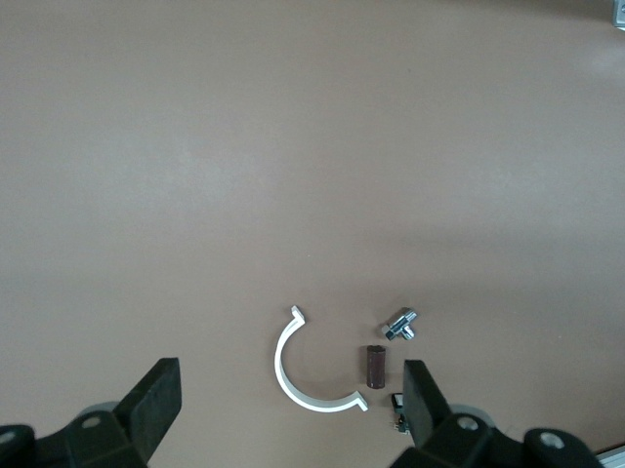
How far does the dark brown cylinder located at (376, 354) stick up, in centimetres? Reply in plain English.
It stands 2.5 cm high.
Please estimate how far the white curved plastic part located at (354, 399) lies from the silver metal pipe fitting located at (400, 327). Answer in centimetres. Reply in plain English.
Straight line: 13.9 cm.
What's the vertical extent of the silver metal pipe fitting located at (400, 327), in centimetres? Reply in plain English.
It stands 1.8 cm high.
